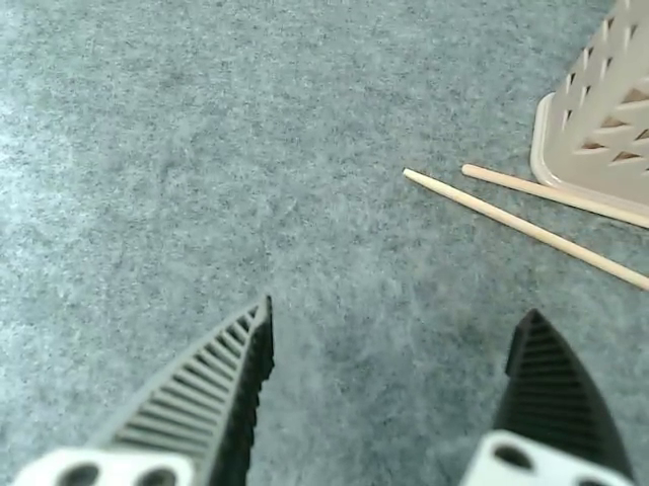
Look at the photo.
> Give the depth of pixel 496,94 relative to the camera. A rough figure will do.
226 millimeters
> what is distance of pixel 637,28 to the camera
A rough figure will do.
153 millimeters
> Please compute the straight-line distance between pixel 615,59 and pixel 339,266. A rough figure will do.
126 millimeters
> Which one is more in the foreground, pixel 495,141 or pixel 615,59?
Pixel 615,59
